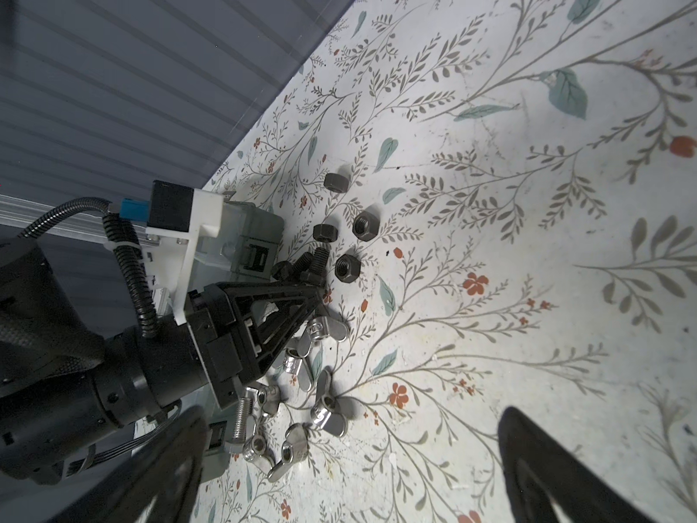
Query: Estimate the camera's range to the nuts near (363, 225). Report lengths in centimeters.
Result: 25.5 cm
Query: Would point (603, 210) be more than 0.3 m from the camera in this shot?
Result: no
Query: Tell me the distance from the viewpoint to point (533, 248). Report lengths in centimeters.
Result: 16.2 cm
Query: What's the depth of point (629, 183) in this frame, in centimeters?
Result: 13.7 cm
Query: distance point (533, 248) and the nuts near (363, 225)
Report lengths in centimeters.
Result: 13.2 cm
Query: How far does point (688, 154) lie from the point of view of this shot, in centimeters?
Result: 12.5 cm
